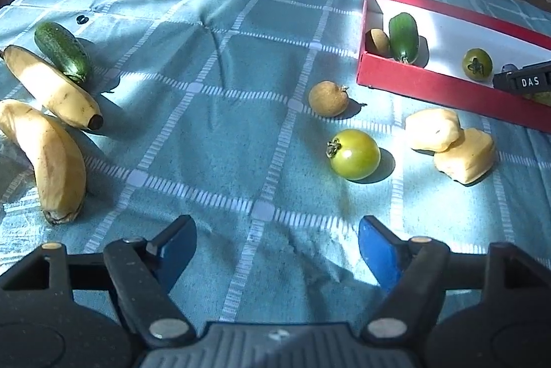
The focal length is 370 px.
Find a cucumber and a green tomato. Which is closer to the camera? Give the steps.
Cucumber: at (56, 43), depth ≈ 30.4 cm
Green tomato: at (352, 151), depth ≈ 23.9 cm
Depths: 23.9 < 30.4
Closer to the camera: green tomato
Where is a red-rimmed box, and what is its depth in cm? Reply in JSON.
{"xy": [435, 83], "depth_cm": 30.9}
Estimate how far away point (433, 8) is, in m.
0.438
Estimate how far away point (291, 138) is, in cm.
27.2
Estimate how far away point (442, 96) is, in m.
0.316
